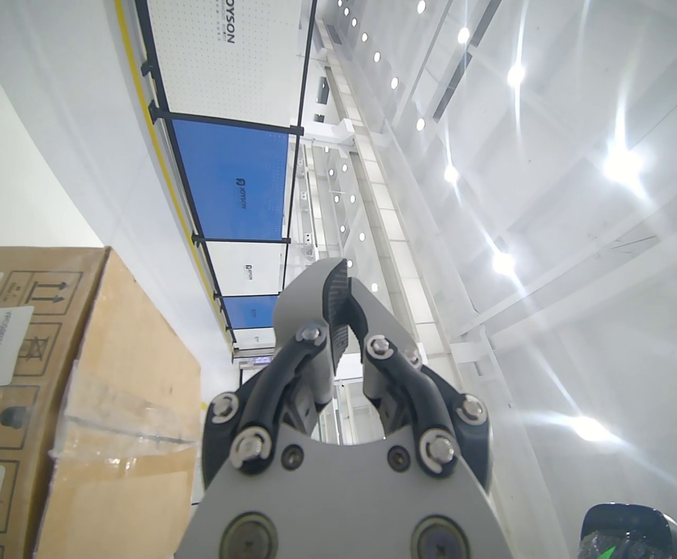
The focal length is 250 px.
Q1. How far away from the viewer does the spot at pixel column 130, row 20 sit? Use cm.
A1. The spot at pixel column 130, row 20 sits 142.8 cm from the camera.

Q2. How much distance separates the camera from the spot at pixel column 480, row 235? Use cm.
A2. Measured from the camera, the spot at pixel column 480, row 235 is 472.9 cm away.

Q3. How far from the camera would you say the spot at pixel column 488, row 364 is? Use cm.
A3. The spot at pixel column 488, row 364 appears at a camera distance of 455.0 cm.

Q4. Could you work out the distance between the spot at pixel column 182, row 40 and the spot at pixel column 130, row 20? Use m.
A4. The distance of the spot at pixel column 182, row 40 from the spot at pixel column 130, row 20 is about 0.319 m.

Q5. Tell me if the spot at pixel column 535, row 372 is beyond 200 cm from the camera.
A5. yep

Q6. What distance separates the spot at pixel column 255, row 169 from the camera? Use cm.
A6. Seen from the camera, the spot at pixel column 255, row 169 lies at a depth of 241.3 cm.

